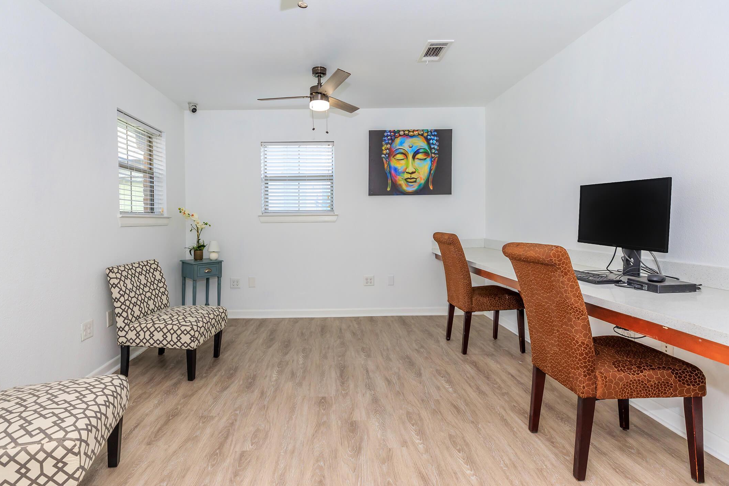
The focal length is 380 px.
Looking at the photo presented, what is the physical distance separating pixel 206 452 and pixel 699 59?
3054mm

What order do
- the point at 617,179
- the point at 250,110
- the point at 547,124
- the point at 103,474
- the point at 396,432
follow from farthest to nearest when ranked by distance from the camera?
the point at 250,110 > the point at 547,124 > the point at 617,179 > the point at 396,432 > the point at 103,474

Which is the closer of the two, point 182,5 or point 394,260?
point 182,5

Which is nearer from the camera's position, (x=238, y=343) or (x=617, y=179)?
(x=617, y=179)

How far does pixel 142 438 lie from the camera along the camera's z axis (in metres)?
1.89

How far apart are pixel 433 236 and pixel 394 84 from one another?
1502 mm

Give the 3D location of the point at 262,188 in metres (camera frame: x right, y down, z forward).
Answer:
(-1.16, -0.62, 4.18)

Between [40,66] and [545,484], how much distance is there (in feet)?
10.8

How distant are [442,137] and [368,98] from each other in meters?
0.95

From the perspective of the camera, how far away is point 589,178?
2.64 meters

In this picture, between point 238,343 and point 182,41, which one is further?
point 238,343

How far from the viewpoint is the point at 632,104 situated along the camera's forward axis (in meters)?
2.28

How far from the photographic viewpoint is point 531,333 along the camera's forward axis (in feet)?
6.28

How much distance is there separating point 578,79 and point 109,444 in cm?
349

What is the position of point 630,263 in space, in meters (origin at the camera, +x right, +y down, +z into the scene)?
(1.42, 0.11, 2.09)

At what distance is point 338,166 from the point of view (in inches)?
166

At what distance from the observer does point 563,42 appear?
2.71 meters

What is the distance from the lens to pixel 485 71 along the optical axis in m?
3.20

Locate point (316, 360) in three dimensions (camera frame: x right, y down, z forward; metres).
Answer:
(-0.39, 0.93, 3.00)

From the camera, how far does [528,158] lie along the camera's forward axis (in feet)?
11.1

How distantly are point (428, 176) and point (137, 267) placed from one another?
2956 millimetres

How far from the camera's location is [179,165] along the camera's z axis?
12.9ft

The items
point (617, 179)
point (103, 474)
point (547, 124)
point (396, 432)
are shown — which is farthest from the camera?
point (547, 124)
